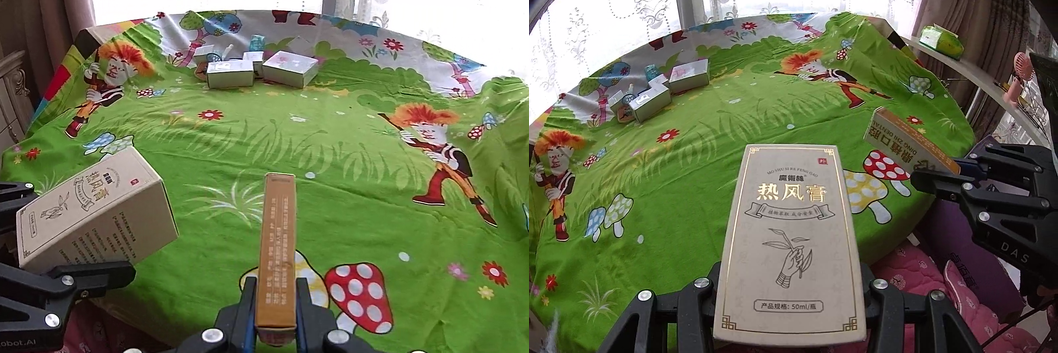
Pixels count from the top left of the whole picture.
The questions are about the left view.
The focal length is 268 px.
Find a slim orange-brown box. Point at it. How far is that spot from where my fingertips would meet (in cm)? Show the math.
Where the fingertips would meet: pixel (279, 288), depth ≈ 12.9 cm
Slim orange-brown box: pixel (277, 249), depth ≈ 10.9 cm
Ahead = object depth − fingertip depth = 10.9 − 12.9 = -2.0 cm
Right of the fingertips ≈ -0.1 cm
Down from the fingertips ≈ -2.2 cm
Distance = √(ahead² + right² + down²) = √((-2.0)² + (-0.1)² + (-2.2)²) = 3.0 cm
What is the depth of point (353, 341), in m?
0.07
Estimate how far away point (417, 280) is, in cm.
19.1
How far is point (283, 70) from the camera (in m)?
0.44
